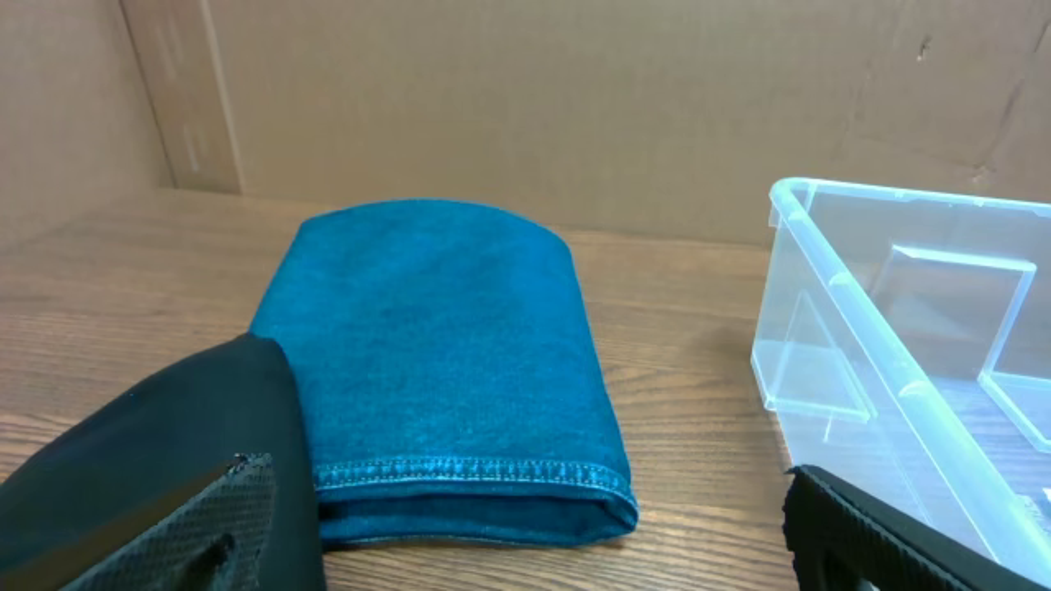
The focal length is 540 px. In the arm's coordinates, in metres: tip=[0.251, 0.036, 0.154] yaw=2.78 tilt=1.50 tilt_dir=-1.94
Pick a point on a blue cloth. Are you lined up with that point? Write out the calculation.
Blue cloth: at (444, 361)
Going straight down, the gripper lands: below the picture
Gap right in the picture ≈ -0.039 m
Gap up in the picture ≈ 0.177 m
Picture right, in the arm's axes = (cos(yaw), sin(yaw)) = (cos(2.78), sin(2.78)) = (-0.935, 0.354)
Picture up, in the arm's axes = (-sin(yaw), cos(yaw)) = (-0.354, -0.935)
Move = gap right × picture right + gap up × picture up = -0.039 × (-0.935, 0.354) + 0.177 × (-0.354, -0.935) = (-0.026, -0.179) m
Goal = tip + move = (0.251, 0.036) + (-0.026, -0.179) = (0.225, -0.143) m
Length of the move = √((-0.026)² + (-0.179)²) = 0.181 m
Lined up (within 0.02 m)? 0.181 ≥ 0.02, so no
